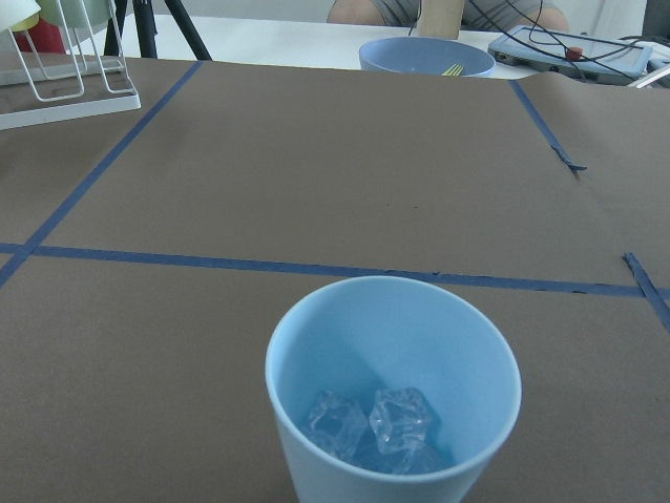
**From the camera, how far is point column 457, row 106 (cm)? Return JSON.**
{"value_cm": 55}

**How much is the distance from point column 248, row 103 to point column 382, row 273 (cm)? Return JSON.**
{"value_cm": 30}

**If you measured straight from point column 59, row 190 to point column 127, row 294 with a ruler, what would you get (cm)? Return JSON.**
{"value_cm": 15}

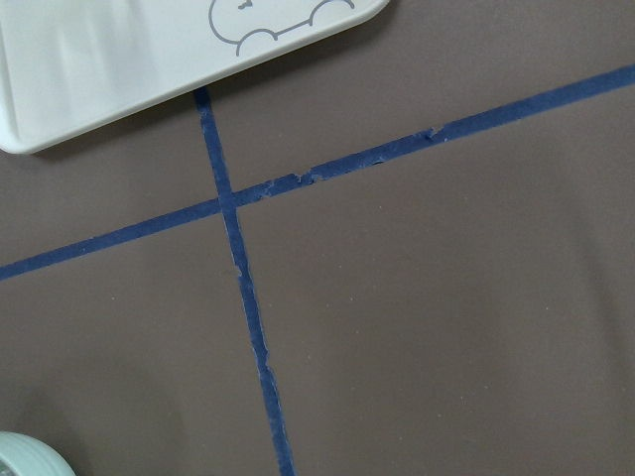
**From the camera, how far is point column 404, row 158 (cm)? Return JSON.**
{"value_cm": 26}

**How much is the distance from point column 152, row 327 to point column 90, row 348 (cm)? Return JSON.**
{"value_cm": 5}

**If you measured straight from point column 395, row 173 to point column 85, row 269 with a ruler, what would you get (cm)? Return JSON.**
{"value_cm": 22}

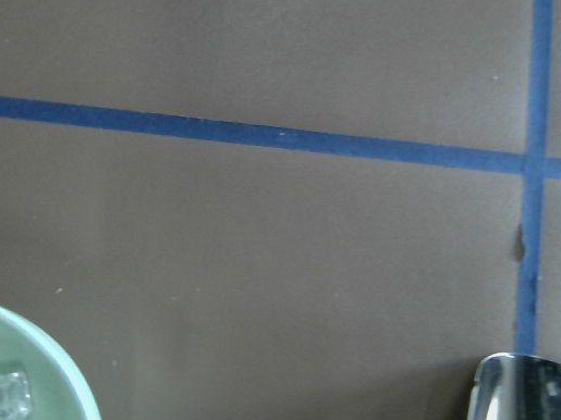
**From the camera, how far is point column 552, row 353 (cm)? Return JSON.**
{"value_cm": 24}

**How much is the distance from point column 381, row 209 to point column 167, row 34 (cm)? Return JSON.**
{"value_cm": 13}

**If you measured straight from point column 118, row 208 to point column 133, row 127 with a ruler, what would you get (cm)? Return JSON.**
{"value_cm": 4}

